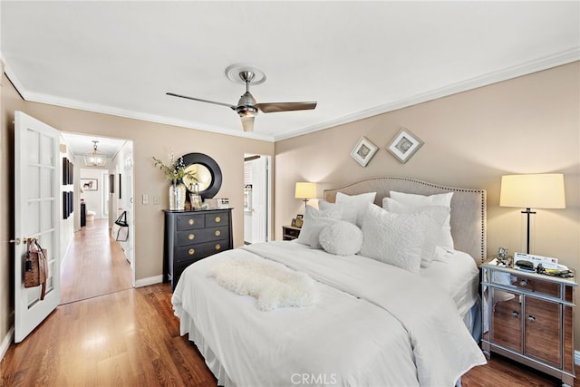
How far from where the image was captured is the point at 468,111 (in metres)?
2.47

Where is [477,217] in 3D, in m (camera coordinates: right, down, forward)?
(1.78, 0.22, 2.33)

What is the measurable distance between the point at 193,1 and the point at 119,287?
3622mm

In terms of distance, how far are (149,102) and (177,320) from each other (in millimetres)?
2556

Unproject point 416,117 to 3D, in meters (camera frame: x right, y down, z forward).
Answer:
(1.48, -0.89, 2.87)

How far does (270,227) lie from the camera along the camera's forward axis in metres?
5.03

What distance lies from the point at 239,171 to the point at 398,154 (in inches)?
106

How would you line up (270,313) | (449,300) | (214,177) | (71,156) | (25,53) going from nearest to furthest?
(270,313) → (449,300) → (25,53) → (214,177) → (71,156)

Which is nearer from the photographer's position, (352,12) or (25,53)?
(352,12)

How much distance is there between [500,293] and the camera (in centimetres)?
197

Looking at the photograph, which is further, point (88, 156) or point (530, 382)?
point (88, 156)

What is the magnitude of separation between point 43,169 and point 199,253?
1948 millimetres

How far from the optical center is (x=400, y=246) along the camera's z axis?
6.46ft

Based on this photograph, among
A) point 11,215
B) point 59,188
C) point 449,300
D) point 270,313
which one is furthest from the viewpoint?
point 59,188

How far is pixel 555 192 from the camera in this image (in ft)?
5.88

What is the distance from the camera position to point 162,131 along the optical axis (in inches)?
144

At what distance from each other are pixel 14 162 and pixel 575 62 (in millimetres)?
4717

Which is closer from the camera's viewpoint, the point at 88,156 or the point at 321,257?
the point at 321,257

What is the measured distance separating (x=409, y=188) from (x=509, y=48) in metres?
1.46

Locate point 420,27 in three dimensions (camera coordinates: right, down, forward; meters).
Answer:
(0.87, -1.12, 1.65)

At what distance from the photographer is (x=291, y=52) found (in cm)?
192

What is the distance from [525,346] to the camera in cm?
184

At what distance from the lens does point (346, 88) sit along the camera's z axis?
2631mm
